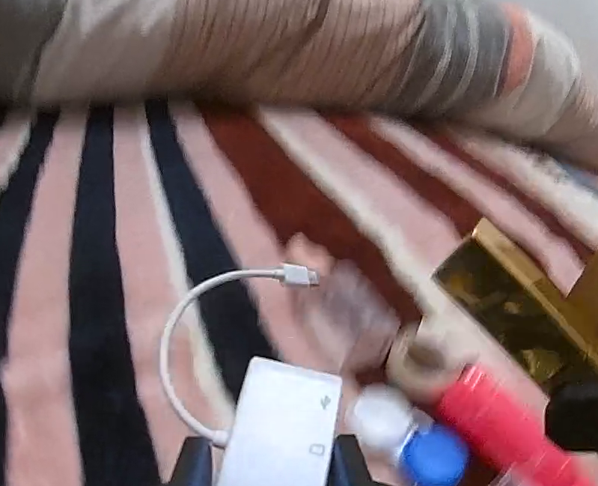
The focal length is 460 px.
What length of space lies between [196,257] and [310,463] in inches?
7.82

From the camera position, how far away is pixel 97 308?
0.235 m

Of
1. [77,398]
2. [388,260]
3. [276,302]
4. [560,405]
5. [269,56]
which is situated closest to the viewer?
[560,405]

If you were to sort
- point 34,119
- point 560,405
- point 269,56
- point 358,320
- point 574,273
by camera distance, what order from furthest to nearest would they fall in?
point 269,56 → point 34,119 → point 574,273 → point 358,320 → point 560,405

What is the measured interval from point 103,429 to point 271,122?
1.440 feet

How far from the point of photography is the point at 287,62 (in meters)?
0.558

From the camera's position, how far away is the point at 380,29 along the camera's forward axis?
550mm

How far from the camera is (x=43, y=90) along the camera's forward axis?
446 millimetres

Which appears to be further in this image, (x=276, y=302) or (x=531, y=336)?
(x=276, y=302)

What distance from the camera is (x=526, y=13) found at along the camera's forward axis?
637 mm

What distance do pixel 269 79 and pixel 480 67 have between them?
297mm

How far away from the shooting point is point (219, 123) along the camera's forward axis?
1.717 feet

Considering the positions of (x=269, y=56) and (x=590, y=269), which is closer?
(x=590, y=269)

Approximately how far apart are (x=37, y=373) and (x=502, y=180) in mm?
524

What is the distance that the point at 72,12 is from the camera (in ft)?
1.304

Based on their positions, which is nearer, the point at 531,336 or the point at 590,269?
the point at 531,336

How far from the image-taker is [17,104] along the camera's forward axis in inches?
20.13

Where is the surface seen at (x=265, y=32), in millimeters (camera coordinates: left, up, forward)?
(36, 253, 506)

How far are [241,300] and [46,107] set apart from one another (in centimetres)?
44.2

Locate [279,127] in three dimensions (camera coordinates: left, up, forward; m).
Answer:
(0.022, 0.138, 0.535)

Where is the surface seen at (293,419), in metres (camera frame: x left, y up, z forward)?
(0.001, -0.046, 0.114)

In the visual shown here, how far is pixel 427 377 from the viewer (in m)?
0.223

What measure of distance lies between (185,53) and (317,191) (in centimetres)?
23.6
